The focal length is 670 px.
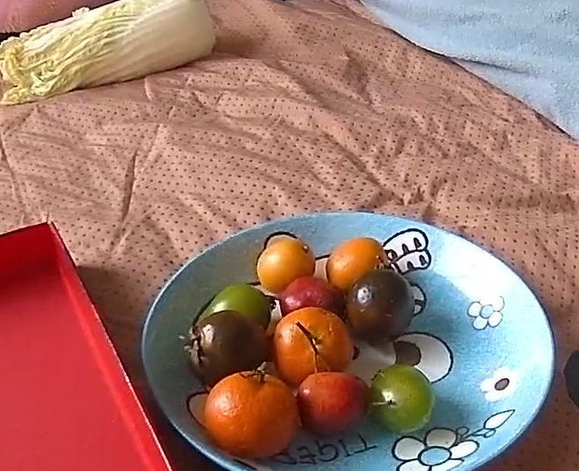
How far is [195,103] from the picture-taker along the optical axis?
550 mm

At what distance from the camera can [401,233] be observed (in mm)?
392

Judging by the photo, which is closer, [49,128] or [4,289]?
[4,289]

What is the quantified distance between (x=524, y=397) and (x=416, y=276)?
115 mm

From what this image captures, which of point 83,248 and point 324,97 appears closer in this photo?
point 83,248

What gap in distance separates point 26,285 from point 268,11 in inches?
16.63

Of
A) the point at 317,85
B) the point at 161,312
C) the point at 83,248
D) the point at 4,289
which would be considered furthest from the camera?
the point at 317,85

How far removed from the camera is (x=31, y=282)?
14.55 inches

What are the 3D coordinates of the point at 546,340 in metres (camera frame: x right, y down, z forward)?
(0.126, 0.046, 0.302)

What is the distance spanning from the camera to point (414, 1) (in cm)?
60.9

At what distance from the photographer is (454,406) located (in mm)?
306

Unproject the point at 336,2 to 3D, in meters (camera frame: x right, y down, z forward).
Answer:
(0.066, -0.281, 0.768)

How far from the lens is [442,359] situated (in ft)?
1.096

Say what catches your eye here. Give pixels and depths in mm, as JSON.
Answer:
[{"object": "blue cartoon plate", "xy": [488, 347], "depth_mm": 333}, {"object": "napa cabbage", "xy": [109, 48], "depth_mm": 574}]

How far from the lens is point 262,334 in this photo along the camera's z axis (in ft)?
1.030

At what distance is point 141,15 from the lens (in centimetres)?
57.8

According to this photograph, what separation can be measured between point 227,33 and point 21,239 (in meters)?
0.383

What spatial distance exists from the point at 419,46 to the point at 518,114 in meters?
0.128
